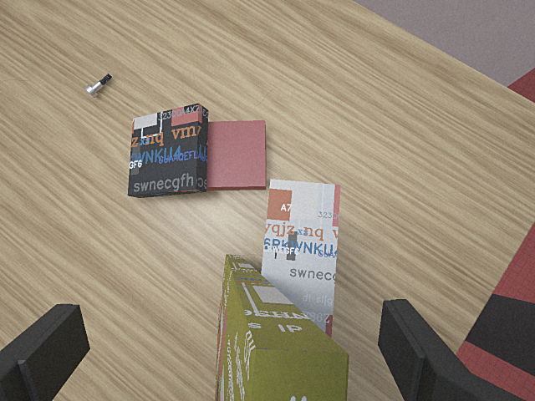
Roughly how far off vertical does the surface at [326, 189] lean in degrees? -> 90
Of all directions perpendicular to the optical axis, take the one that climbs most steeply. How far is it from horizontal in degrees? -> 9
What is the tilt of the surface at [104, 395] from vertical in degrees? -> 90
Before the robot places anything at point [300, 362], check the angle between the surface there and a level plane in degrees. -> 12
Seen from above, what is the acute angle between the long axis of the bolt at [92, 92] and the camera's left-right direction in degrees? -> 44
